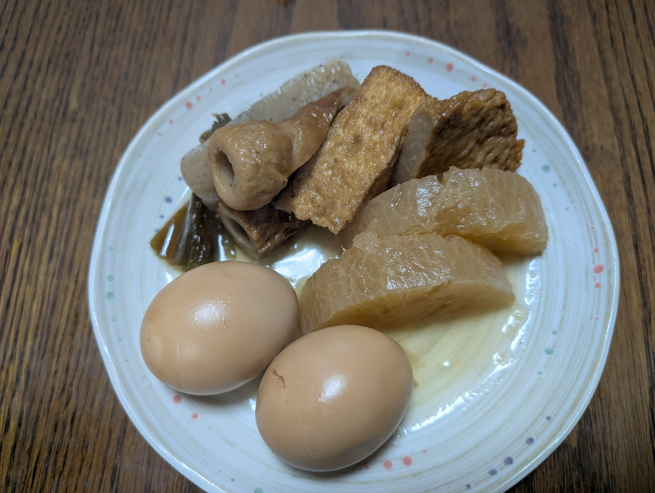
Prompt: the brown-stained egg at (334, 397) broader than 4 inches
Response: Nope.

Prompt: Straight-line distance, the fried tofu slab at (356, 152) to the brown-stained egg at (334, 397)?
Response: 3.5 inches.

